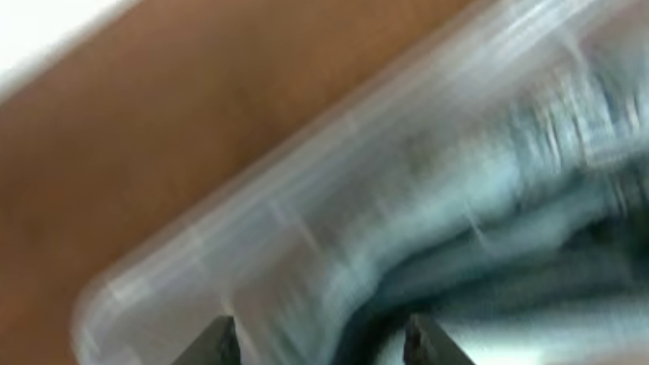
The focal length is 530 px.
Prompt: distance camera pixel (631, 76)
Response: 32.5 centimeters

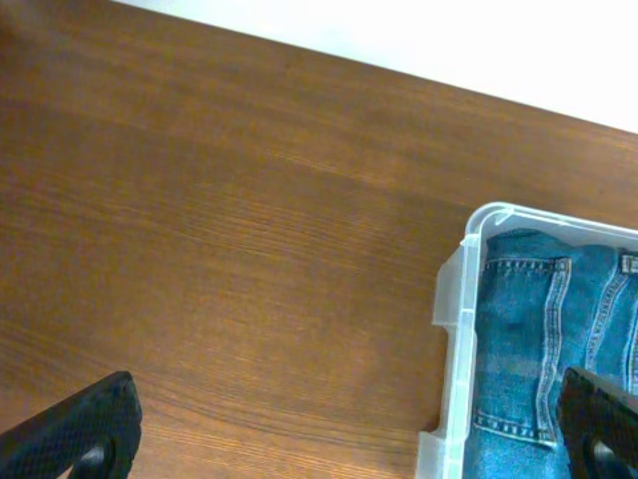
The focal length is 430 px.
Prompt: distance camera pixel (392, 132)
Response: 49.4 centimeters

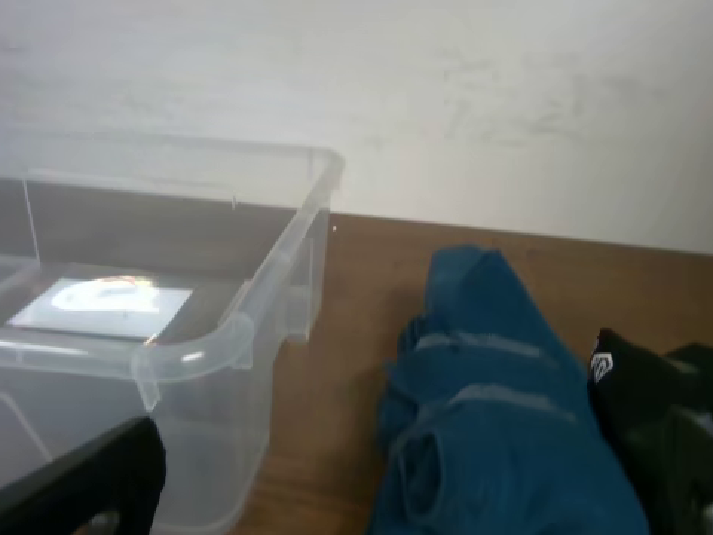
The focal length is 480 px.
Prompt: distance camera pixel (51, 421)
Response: 22.2 centimeters

